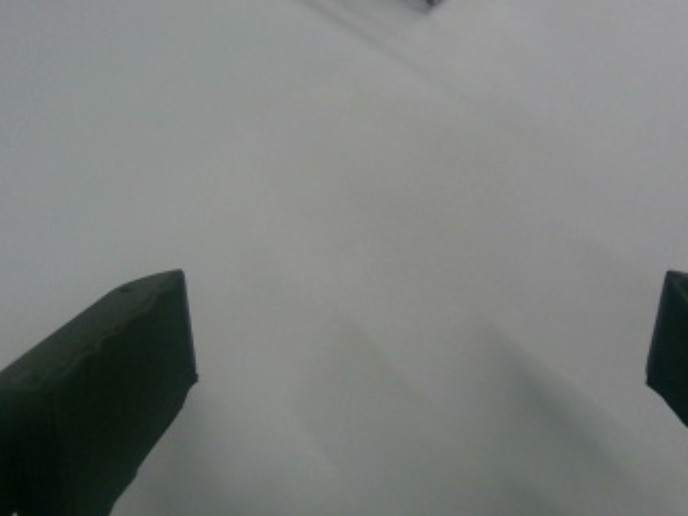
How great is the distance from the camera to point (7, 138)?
0.167 m

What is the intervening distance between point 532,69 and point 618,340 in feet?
0.345

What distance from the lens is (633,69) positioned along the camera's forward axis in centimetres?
16.9

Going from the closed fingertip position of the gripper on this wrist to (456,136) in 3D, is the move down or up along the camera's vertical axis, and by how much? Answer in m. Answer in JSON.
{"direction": "up", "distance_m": 0.048}

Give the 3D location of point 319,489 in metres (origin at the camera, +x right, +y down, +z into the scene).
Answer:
(-0.006, 0.055, 0.112)

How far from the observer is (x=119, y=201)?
0.502 ft

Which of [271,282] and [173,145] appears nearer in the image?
[271,282]

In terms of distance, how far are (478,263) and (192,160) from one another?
0.099 metres

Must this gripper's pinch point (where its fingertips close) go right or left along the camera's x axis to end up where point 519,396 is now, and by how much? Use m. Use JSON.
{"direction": "right", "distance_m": 0.029}

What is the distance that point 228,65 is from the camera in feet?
0.585

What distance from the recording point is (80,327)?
0.070 m

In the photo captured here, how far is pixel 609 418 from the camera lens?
11.5 cm

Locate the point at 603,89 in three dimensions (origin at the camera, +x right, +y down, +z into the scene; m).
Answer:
(0.096, -0.062, 0.165)

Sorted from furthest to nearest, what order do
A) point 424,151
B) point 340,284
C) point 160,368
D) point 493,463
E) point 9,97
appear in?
point 9,97, point 424,151, point 340,284, point 493,463, point 160,368

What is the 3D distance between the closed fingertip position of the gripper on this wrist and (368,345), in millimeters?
26

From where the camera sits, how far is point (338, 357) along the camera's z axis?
12.6cm

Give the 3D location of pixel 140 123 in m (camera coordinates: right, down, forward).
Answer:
(-0.070, -0.047, 0.167)

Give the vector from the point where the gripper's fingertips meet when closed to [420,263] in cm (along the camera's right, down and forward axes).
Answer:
(0.6, -0.5, 2.6)

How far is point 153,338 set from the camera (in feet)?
0.254

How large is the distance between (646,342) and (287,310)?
0.101 m

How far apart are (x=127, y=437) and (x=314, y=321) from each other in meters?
0.065

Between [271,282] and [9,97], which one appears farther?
[9,97]

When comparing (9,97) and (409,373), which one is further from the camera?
(9,97)

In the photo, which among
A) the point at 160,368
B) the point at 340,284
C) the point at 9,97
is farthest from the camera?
the point at 9,97

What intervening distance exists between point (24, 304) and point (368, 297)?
98 millimetres

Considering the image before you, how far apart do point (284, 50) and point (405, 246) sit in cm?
9.5

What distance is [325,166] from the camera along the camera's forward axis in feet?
0.509
